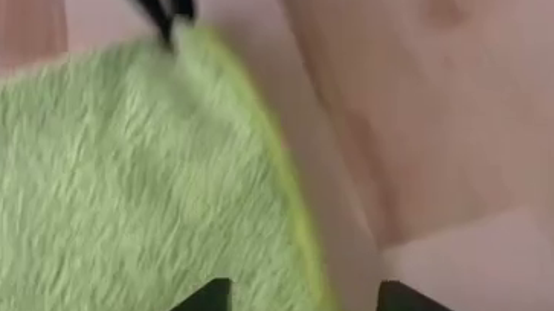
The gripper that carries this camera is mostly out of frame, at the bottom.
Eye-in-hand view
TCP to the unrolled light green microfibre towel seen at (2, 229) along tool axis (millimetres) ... 53
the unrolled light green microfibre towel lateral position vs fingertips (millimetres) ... 97 to the left
